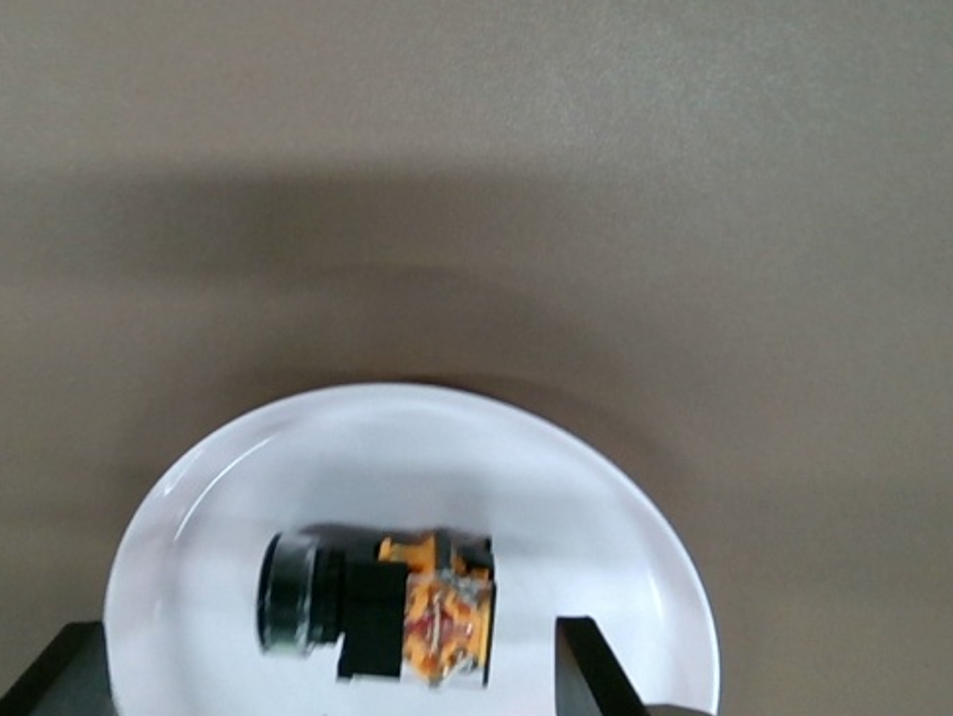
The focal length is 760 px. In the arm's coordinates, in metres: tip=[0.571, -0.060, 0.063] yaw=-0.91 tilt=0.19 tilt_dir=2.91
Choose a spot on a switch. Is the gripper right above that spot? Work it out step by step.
Switch: at (379, 607)
Where the gripper would land: (377, 494)
Offset right in the image ≈ 0.003 m
Offset up in the image ≈ -0.025 m
Image right, in the arm's axes = (cos(yaw), sin(yaw)) = (cos(-0.91), sin(-0.91)) = (0.614, -0.790)
Image up, in the arm's axes = (-sin(yaw), cos(yaw)) = (0.790, 0.614)
Move = offset right × image right + offset up × image up = 0.003 × (0.614, -0.790) + (-0.025) × (0.790, 0.614) = (-0.018, -0.018) m
Target = tip + move = (0.571, -0.060) + (-0.018, -0.018) = (0.553, -0.078) m
Length of the move = √((-0.018)² + (-0.018)²) = 0.025 m
Lined up (within 0.02 m)? 0.025 ≥ 0.02, so no
